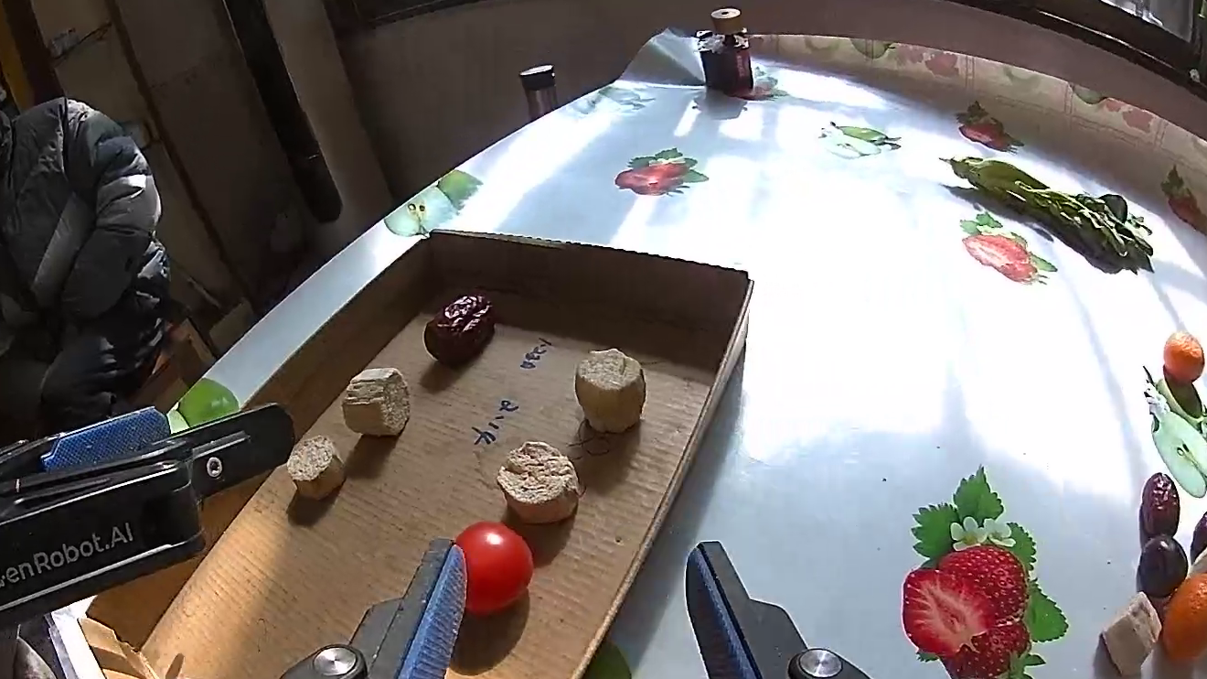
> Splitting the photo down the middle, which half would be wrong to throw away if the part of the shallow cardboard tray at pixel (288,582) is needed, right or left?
Left
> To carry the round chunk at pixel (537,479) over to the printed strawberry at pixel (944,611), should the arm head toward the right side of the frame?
Yes
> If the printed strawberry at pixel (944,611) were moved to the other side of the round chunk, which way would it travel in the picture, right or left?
Left
